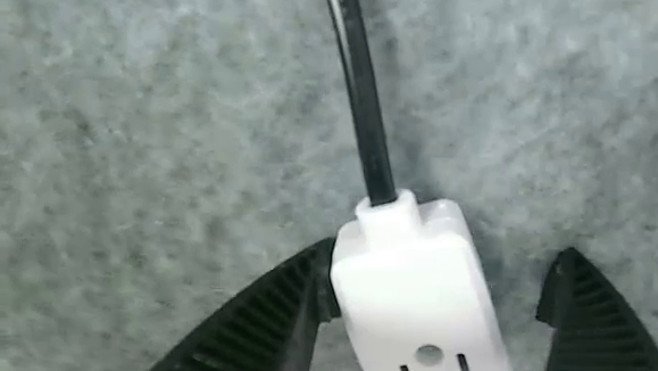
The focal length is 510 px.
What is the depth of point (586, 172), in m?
0.127
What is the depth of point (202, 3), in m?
0.116
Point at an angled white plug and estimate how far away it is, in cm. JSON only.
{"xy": [407, 279], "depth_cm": 12.2}
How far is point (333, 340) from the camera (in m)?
0.153
